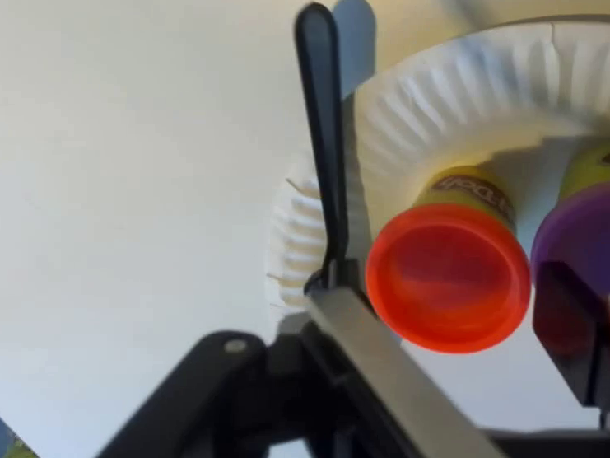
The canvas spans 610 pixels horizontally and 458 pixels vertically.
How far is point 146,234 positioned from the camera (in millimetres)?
293

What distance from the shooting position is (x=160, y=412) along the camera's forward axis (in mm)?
96

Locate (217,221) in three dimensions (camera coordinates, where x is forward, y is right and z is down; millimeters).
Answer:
(275, -39, -3)

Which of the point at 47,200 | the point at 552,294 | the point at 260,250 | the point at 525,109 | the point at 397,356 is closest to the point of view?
the point at 397,356

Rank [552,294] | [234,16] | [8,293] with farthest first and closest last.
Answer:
[8,293]
[234,16]
[552,294]

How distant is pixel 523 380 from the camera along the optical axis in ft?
0.848

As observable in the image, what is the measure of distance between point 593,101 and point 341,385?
0.139 meters

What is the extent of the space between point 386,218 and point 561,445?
0.519 feet

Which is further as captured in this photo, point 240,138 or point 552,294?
point 240,138

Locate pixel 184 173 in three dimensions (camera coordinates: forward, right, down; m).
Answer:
(0.268, -0.052, -0.024)

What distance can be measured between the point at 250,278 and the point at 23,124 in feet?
0.416

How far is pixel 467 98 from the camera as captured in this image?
20.3 centimetres

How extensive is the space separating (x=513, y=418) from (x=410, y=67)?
16.7 centimetres

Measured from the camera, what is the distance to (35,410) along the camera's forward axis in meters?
0.400

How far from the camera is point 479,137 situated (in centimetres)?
21.2

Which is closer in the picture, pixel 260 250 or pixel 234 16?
pixel 234 16

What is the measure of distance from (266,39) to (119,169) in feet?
0.323

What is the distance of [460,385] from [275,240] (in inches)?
4.23

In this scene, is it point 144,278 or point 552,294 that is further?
point 144,278

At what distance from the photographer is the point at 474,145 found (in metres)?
0.215

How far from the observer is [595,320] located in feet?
0.389

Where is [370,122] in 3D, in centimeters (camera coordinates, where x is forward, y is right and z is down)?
(21.7, 2.4, -3.9)

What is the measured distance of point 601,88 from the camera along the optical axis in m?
0.184
